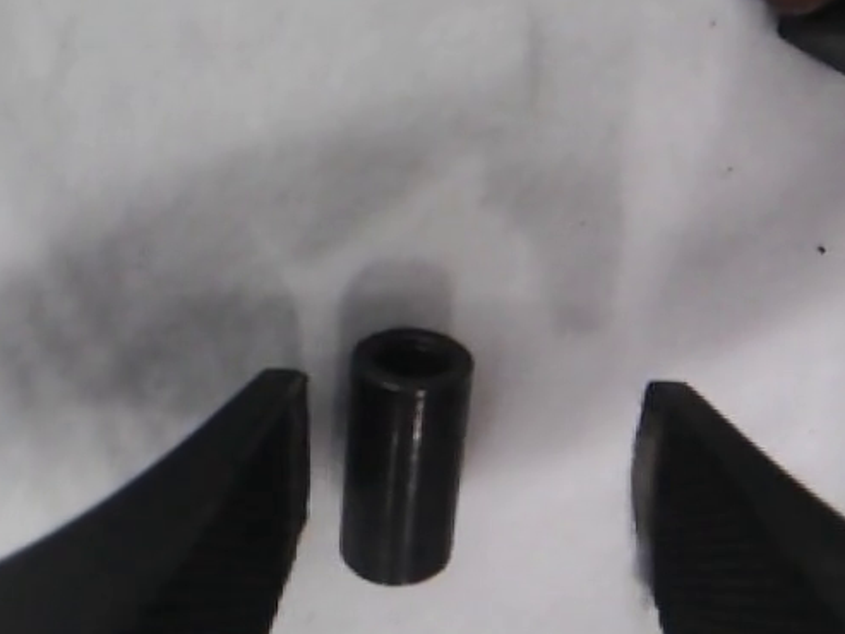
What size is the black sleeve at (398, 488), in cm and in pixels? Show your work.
True size ≈ 3.5 cm
Edge pixels: (388, 585), (415, 328)
Apparent size = √((415 − 388)² + (585 − 328)²) = 258 px
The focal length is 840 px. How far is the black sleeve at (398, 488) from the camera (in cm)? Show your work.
Distance = focal length × true size ÷ apparent size = 840 × 3.5 ÷ 258 = 11.4 cm
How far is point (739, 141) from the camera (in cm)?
12.8
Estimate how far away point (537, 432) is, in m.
0.14
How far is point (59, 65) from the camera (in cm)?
9.6
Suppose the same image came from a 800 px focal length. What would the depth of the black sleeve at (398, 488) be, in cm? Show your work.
Distance = focal length × true size ÷ apparent size = 800 × 3.5 ÷ 258 = 10.9 cm
